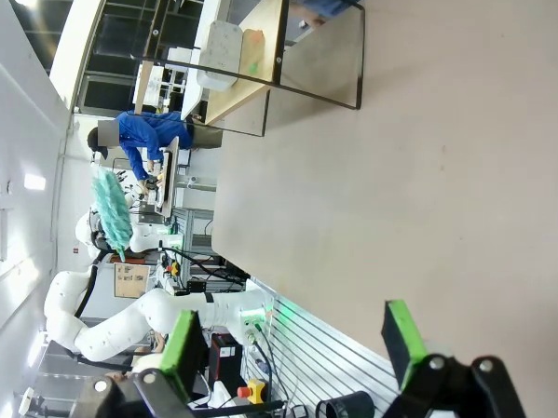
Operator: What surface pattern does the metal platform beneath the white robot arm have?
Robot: The metal platform has a pattern of parallel lines or grooves.
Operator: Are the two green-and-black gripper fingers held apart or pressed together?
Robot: The two gripper fingers are held apart.
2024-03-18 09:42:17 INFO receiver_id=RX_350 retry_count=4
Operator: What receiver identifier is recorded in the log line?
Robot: The recorded receiver identifier is RX_350.
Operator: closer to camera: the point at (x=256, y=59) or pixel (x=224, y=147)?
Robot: The point at (x=256, y=59)
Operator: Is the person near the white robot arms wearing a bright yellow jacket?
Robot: No, it is blue.
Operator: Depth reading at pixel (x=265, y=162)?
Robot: Approximately 86.1 centimetres
